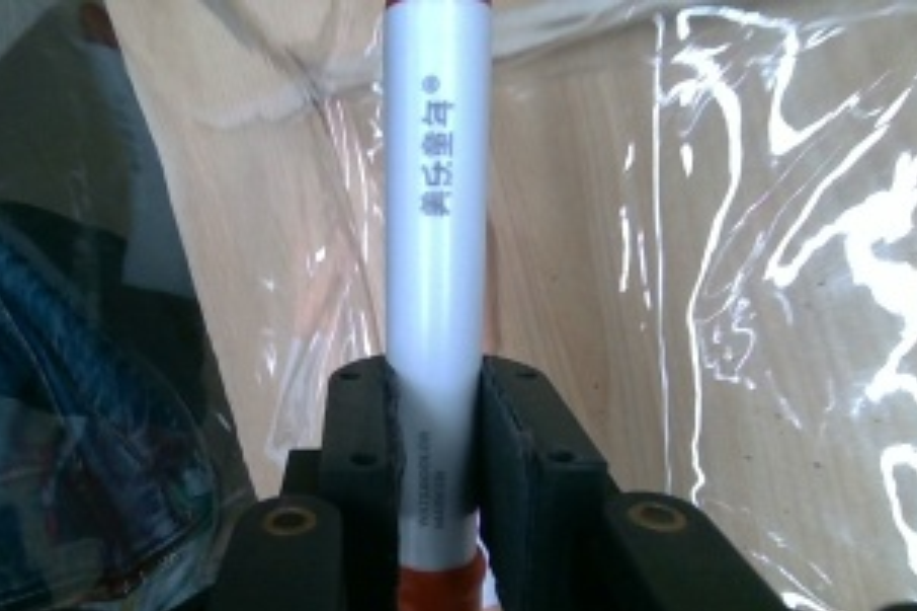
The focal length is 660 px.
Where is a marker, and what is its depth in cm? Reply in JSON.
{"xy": [435, 56], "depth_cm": 9.3}
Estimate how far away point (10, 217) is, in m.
0.308
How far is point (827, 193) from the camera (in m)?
0.192
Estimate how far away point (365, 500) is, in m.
0.078
